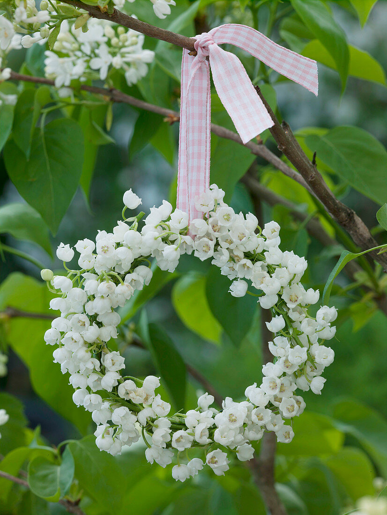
**is the flower wreath at (138,395) thinner than 27 centimetres across**
Yes

